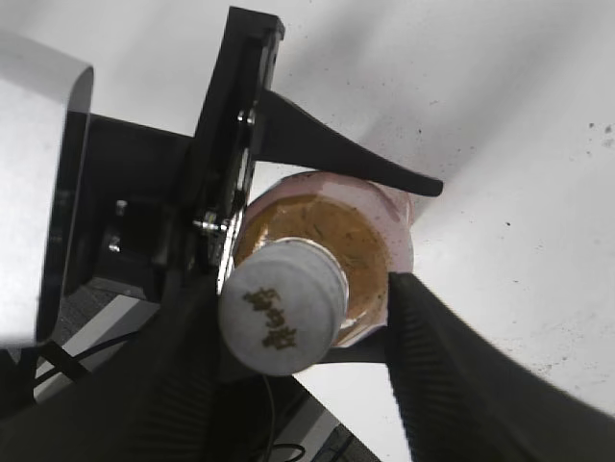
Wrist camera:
For the fingertips to meet the cap, what sideways, vertical and forward/back shift is required?
Answer: 0.6cm to the left, 0.7cm up, 0.7cm back
